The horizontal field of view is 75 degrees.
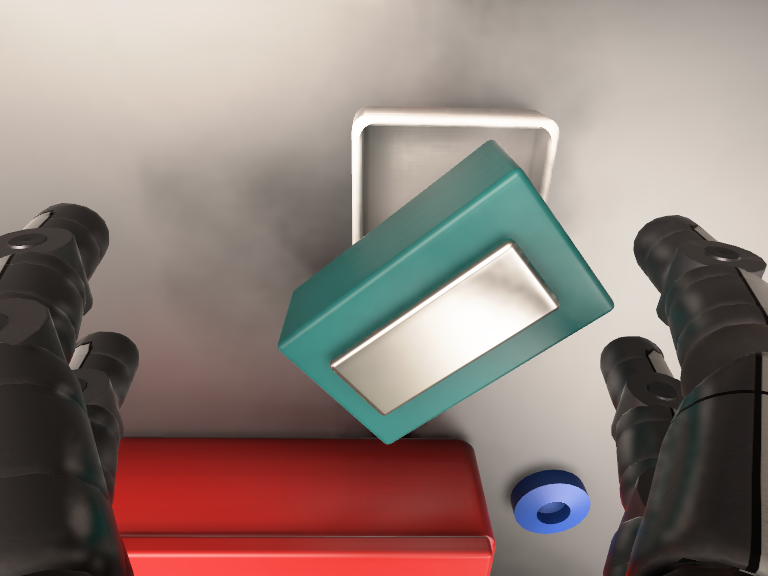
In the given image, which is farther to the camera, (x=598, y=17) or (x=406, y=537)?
(x=406, y=537)

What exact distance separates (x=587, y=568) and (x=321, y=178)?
0.26 m

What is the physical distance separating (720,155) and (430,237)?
11.3 cm

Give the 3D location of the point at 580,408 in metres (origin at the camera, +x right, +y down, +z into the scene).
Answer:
(0.085, 0.052, 0.219)

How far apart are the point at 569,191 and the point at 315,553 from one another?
15.1 cm

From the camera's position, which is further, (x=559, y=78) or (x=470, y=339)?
(x=559, y=78)

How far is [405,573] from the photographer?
6.92 inches

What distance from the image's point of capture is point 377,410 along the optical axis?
14.5 cm

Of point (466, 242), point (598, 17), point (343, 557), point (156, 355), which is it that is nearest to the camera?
point (466, 242)

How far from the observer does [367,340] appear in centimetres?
13.4

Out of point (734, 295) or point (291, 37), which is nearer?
point (734, 295)

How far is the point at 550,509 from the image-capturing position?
0.24 meters

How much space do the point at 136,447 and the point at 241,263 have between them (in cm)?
9.8

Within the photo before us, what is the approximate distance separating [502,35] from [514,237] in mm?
67

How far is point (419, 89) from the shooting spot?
155mm

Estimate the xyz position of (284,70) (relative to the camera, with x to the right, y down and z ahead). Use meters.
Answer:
(-0.030, -0.066, 0.151)

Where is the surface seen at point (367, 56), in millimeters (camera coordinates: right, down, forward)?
(-5, -69, 150)

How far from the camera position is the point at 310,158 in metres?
0.16

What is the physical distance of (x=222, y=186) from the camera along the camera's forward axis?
168 mm

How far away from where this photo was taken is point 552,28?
0.483ft

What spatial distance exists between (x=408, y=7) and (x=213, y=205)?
8.8cm

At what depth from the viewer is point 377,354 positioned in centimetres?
13.5

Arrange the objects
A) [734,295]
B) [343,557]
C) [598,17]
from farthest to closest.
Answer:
[343,557], [598,17], [734,295]
